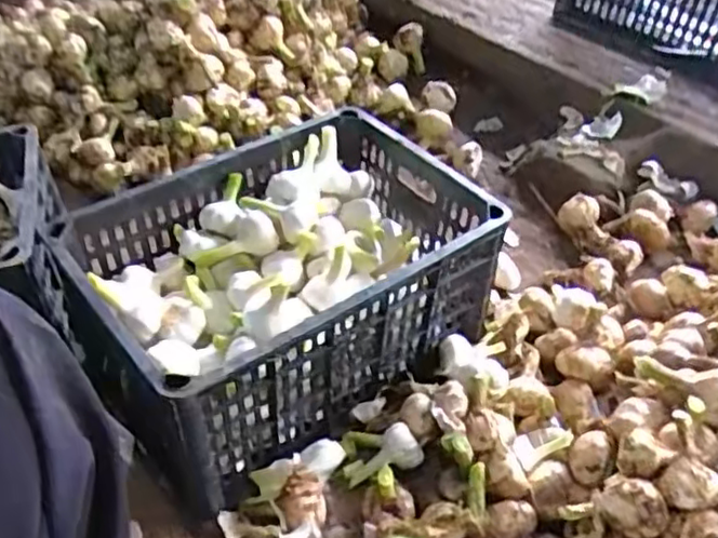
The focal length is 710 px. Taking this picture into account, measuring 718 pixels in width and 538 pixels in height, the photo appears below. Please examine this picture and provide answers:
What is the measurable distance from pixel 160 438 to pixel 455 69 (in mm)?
976

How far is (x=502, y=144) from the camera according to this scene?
146.1 centimetres

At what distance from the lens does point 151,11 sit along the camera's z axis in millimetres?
1127

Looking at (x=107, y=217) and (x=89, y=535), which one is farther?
(x=107, y=217)

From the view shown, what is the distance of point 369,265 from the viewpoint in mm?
869

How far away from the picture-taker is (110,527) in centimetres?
44.6

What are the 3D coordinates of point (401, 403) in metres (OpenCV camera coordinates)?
(0.050, 0.162, 0.841)

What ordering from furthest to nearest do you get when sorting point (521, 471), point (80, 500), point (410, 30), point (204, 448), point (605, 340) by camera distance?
point (410, 30) → point (605, 340) → point (521, 471) → point (204, 448) → point (80, 500)

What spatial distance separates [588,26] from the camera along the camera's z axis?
4.325 ft

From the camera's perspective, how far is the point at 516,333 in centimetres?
88.8

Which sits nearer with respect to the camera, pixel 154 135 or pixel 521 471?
pixel 521 471

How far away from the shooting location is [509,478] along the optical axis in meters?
0.725

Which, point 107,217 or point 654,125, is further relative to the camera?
point 654,125

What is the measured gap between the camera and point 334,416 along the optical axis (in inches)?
33.01

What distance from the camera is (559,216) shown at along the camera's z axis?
1.101m

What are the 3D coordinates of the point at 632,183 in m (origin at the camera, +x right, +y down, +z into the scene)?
(0.412, -0.128, 1.100)

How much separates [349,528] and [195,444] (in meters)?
0.195

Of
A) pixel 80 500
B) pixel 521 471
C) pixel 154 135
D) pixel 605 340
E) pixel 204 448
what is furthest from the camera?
pixel 154 135

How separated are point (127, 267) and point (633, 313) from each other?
65.9 centimetres

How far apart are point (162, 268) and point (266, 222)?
0.439ft

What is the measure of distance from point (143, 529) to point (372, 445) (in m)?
0.268

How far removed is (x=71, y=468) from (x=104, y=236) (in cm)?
42.7

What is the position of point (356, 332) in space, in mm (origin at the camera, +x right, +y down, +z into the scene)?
(-3, 67, 741)
